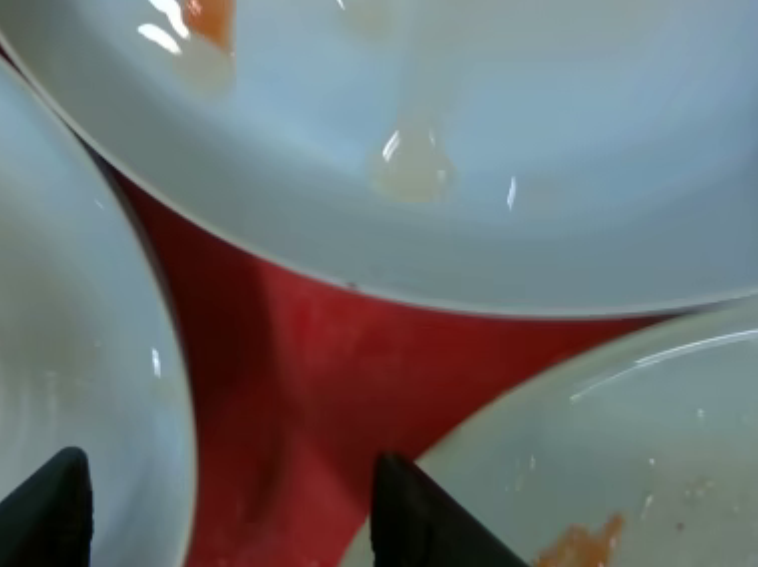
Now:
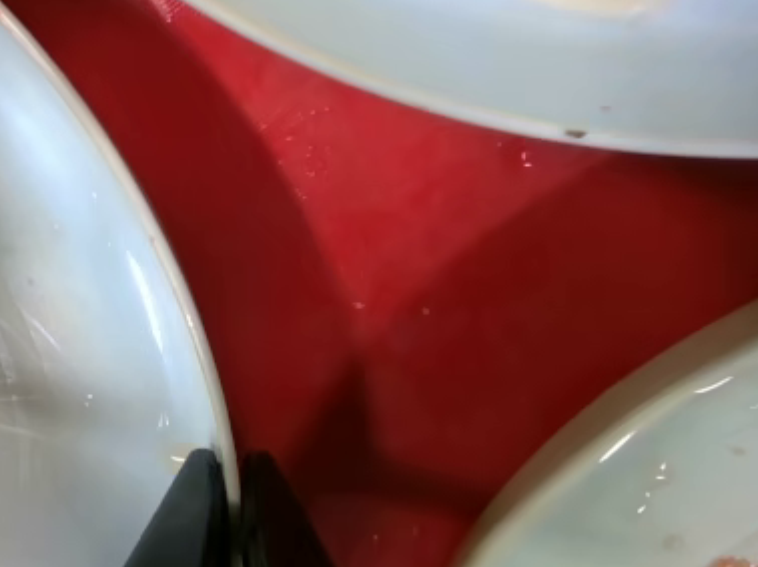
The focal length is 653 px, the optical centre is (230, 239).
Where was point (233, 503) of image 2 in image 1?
on the gripper
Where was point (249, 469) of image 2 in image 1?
on the gripper
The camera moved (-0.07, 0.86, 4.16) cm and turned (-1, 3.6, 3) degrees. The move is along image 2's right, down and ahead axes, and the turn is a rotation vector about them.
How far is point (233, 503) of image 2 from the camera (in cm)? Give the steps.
Same point in image 1: it moves with the camera, so can't triangulate
Depth: about 9.1 cm
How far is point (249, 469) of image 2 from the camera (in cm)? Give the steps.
Same point in image 1: it moves with the camera, so can't triangulate
Depth: about 8.4 cm
